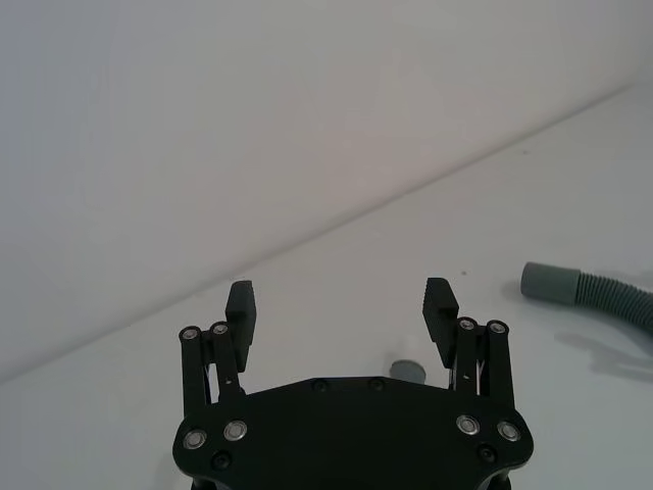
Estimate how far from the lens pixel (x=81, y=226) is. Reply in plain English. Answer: Its depth is about 0.332 metres.
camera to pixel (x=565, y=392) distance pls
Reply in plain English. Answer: 0.256 metres or so.
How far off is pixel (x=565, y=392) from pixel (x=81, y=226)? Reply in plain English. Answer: I'd say 0.383 metres.
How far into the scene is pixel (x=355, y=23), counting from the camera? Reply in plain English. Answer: About 0.375 metres from the camera.
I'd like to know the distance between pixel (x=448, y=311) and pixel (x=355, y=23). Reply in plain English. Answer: Close to 0.324 metres.
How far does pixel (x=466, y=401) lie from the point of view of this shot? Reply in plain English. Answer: Estimated at 0.100 metres.
